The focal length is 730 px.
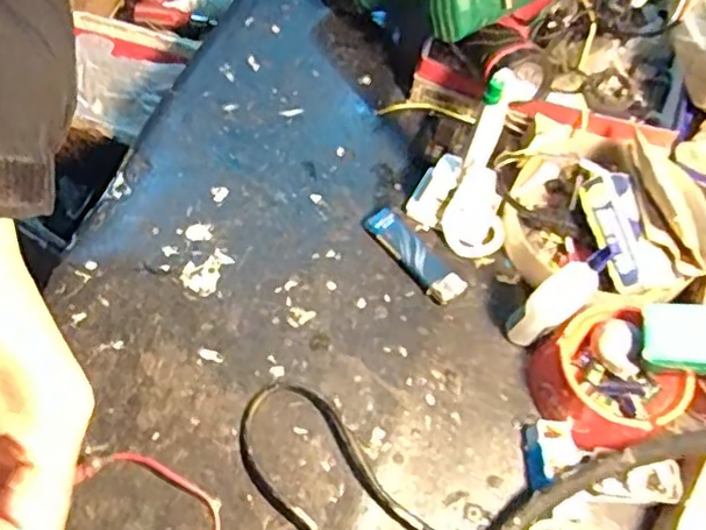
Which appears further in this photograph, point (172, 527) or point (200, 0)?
point (200, 0)

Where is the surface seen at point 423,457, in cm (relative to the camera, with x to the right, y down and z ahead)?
(4.4, 12.2, 47.0)

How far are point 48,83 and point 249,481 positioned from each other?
0.872 feet

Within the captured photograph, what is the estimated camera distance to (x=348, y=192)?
1.812 feet

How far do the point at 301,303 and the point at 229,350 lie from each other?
0.196ft

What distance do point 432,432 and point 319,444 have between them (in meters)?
0.07

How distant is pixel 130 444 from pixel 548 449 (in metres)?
0.26

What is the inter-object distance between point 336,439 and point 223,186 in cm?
20.7

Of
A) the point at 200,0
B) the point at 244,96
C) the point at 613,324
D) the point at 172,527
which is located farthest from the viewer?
the point at 200,0

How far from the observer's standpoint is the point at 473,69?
0.56 m

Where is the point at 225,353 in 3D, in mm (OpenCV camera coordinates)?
(-87, 60, 483)

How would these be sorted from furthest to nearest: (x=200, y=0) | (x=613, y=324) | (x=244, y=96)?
(x=200, y=0), (x=244, y=96), (x=613, y=324)

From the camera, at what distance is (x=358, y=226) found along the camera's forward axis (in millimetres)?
536

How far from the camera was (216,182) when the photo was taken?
1.795 feet

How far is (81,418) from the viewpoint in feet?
0.87

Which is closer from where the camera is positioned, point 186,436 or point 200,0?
point 186,436

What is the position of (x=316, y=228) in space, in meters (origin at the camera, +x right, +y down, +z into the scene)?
(-0.027, -0.026, 0.531)

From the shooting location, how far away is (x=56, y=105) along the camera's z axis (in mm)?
311

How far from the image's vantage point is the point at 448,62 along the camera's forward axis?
0.56 m

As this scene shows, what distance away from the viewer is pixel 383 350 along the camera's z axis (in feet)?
1.63

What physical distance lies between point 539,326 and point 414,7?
278 mm

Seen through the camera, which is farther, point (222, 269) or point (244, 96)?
point (244, 96)

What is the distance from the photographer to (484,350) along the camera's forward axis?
507mm
